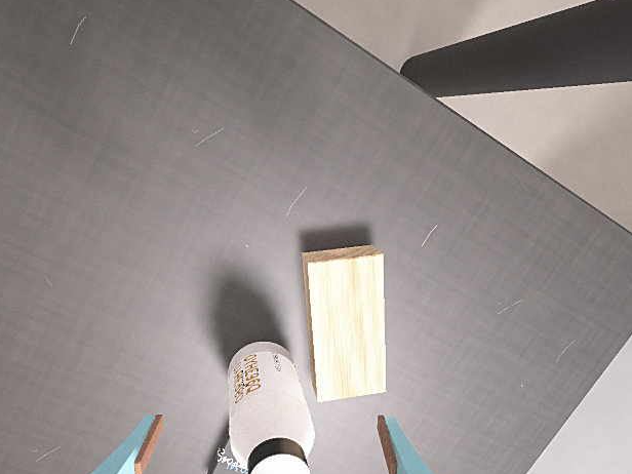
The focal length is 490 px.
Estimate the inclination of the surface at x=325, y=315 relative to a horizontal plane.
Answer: 0°.
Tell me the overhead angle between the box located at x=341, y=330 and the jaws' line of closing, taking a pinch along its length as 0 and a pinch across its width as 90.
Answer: 85°.
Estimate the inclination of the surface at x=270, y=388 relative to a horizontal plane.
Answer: 90°.
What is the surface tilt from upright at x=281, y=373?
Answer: 0°.
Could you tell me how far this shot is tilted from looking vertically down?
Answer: 17°.
